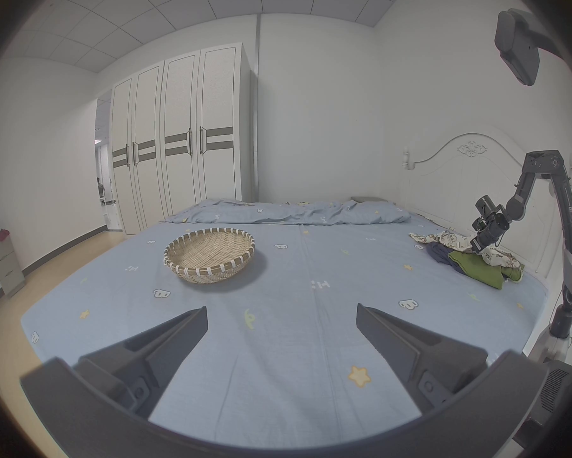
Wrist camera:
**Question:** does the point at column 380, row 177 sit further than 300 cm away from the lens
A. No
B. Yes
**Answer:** A

